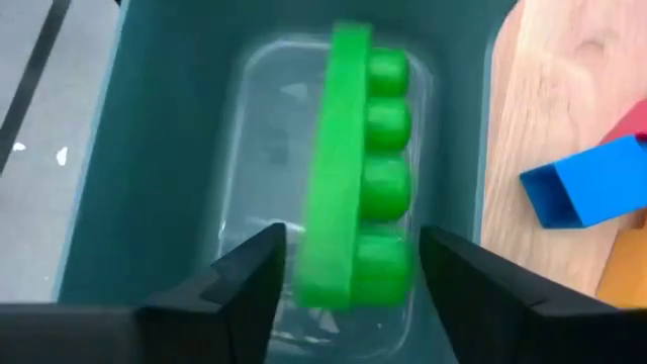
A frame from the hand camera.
The long green block seen at (354, 182) appears at a camera distance of 0.113 m.
From the spot at (296, 157) to the long green block seen at (354, 182) it is 0.074 m.
Measured from the camera, the spot at (521, 292) is 0.062 m away.
